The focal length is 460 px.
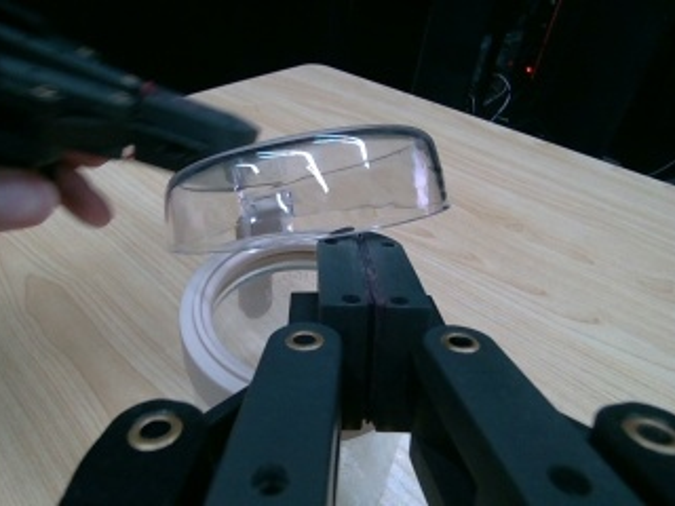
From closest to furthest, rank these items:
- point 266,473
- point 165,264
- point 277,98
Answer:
point 266,473 → point 165,264 → point 277,98

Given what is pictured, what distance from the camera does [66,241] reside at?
0.300 meters

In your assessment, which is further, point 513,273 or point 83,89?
point 513,273

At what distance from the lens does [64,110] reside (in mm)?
127

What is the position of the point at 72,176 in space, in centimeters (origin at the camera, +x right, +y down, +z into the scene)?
(-9.9, -2.9, 16.7)

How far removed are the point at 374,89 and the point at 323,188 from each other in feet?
1.625

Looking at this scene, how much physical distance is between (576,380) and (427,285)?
0.096 m

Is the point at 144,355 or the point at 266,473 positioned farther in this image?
the point at 144,355

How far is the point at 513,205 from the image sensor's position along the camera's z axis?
379 mm

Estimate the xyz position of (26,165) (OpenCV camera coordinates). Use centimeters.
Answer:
(-9.2, -2.6, 13.1)

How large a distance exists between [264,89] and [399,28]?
0.939m

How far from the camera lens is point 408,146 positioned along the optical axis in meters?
0.117

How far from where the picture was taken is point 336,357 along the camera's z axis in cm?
6.9

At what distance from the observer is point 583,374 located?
0.815 feet

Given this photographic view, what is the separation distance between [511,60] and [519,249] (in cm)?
165.1

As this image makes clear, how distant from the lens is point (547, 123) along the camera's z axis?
1.595 m

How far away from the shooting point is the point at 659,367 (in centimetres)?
25.7
